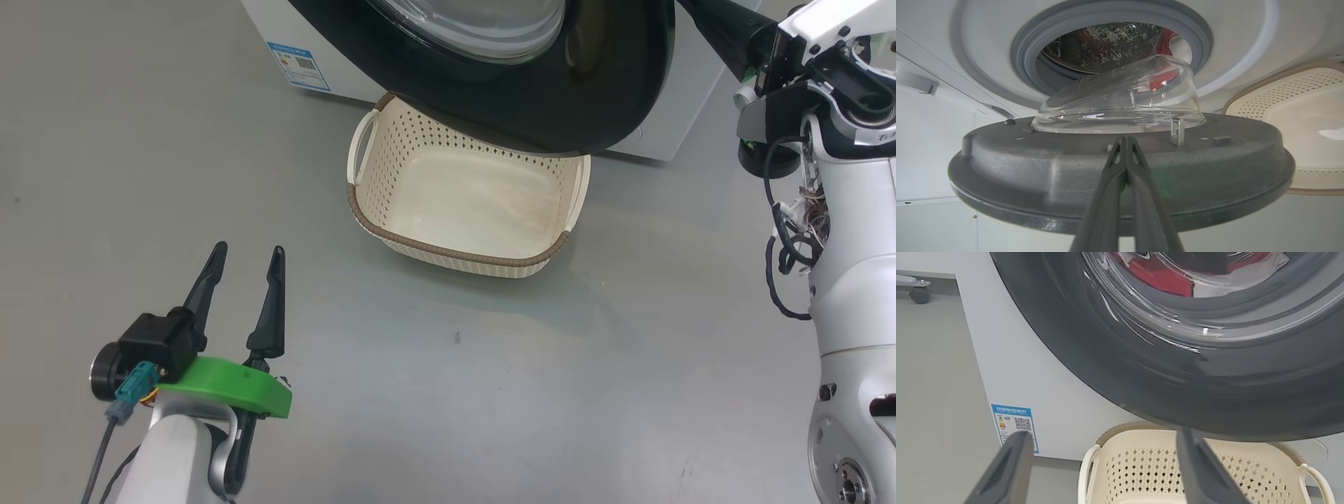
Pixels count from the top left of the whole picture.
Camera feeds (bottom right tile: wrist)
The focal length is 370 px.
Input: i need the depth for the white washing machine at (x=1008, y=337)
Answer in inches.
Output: 20 inches
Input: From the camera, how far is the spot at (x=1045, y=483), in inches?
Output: 23 inches
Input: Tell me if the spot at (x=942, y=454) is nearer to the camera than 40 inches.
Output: yes
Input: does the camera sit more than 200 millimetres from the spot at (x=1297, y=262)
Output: yes
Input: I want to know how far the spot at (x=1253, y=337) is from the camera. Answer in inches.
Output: 18 inches
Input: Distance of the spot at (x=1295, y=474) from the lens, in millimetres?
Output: 461 millimetres
